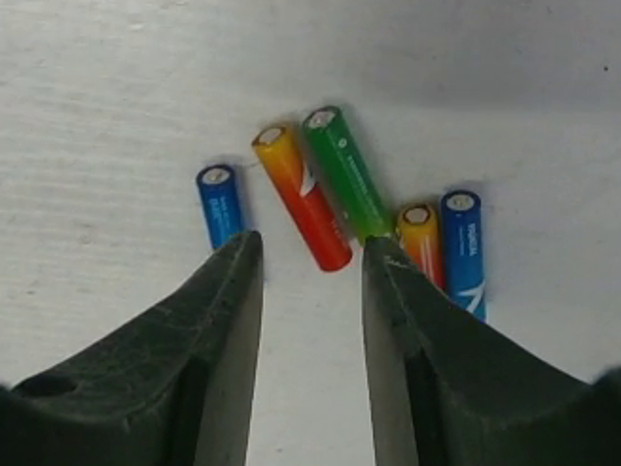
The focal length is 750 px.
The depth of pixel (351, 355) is 23.5 cm.
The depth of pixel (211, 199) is 18.6 cm.
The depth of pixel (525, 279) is 21.4 cm.
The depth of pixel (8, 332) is 23.1 cm.
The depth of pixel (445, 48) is 16.8 cm.
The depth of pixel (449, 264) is 19.8 cm.
